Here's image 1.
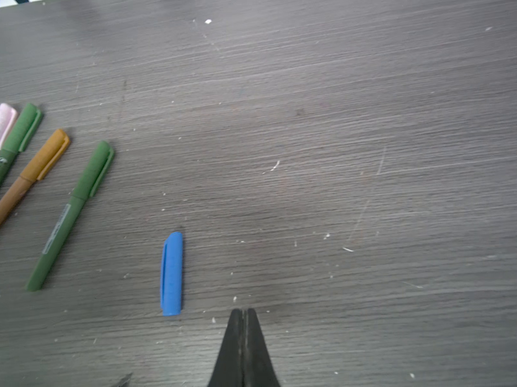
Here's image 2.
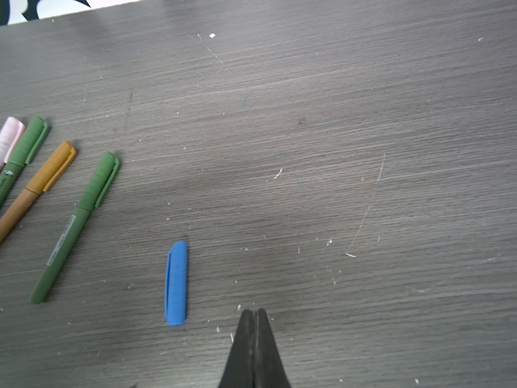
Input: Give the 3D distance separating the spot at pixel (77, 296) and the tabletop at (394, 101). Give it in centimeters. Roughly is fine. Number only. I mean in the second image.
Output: 34
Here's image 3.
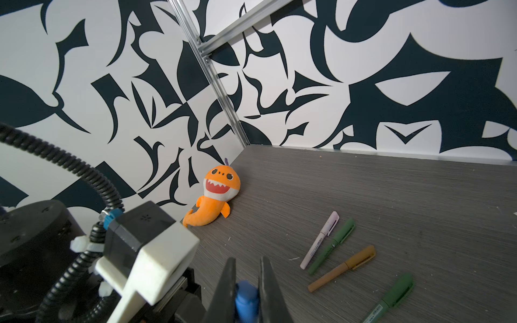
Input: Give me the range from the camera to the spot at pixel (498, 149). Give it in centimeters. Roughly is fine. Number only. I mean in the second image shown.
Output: 20
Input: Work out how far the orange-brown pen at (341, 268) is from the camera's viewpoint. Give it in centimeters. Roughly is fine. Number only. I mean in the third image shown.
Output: 33
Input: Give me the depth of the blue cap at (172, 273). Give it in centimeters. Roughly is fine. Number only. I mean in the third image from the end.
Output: 16
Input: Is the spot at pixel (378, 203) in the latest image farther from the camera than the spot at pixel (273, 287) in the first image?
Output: yes
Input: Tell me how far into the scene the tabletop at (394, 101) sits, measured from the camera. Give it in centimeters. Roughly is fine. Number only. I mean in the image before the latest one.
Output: 23
